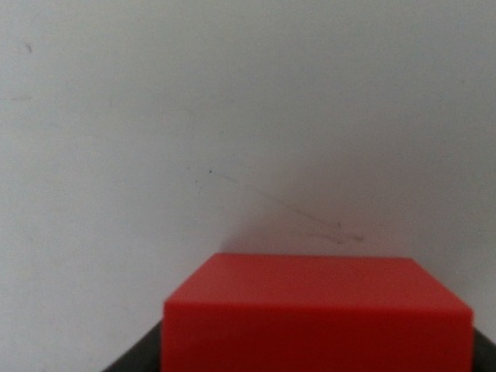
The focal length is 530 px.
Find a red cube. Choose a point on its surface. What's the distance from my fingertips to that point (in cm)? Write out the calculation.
Where the fingertips would meet: pixel (310, 353), depth ~ 11.9 cm
Red cube: pixel (317, 341), depth ~ 9.0 cm
Forward = object depth - fingertip depth = 9.0 - 11.9 = -2.9 cm
Right of the fingertips ~ 0.0 cm
Down from the fingertips ~ -1.0 cm
Distance = sqrt(forward**2 + right**2 + down**2) = sqrt((-2.9)**2 + 0.0**2 + (-1.0)**2) = 3.1 cm
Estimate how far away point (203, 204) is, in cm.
13.8
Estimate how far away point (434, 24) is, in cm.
13.5
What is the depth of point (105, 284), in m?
0.14
